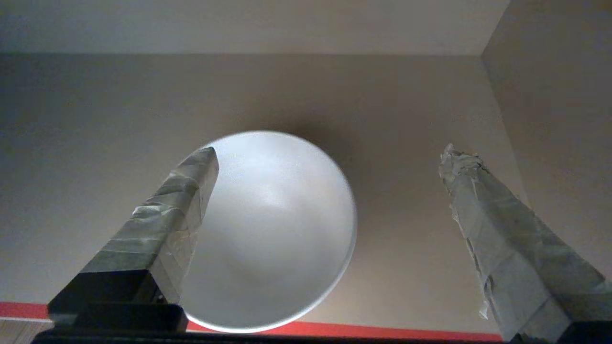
The z-distance from the camera to the white bowl at [272, 229] is 21.6 cm.
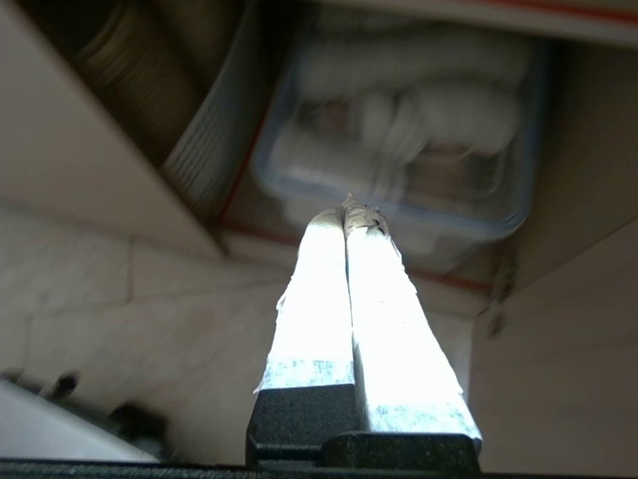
The z-distance from the camera to the bin at [399, 153] is 51.3 cm.
